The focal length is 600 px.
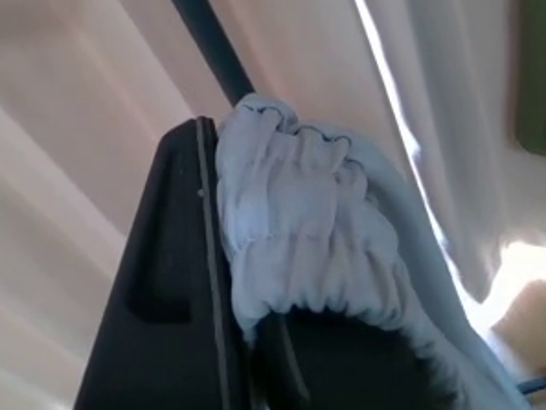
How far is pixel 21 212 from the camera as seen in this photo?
2.566 ft

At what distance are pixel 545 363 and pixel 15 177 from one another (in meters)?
0.903

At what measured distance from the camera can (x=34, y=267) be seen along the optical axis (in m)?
0.869

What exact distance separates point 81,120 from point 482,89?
0.517 metres

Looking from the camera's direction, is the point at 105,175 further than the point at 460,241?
No

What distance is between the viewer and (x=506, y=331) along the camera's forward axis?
1142mm

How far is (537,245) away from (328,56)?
63.7 cm

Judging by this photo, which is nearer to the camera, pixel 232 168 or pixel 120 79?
pixel 232 168

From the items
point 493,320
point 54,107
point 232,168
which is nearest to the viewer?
point 232,168

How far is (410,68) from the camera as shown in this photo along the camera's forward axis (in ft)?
2.322

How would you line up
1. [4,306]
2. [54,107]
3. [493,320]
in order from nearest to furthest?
[54,107] < [4,306] < [493,320]

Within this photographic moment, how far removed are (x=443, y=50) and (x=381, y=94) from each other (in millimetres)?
86

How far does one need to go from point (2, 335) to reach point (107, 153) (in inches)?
17.06

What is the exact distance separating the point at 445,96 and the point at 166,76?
351 mm

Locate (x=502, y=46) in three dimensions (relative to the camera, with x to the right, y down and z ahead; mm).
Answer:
(273, -193, 766)

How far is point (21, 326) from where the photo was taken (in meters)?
0.956

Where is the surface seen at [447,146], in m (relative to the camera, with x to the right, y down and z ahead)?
(0.226, -0.080, 0.842)

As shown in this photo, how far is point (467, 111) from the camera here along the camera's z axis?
2.729ft

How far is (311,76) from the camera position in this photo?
738 millimetres

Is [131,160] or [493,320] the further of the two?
[493,320]

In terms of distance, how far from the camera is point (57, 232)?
2.728ft

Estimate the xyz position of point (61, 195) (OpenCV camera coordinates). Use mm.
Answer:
(-283, -11, 767)

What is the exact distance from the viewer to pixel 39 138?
67.4 centimetres
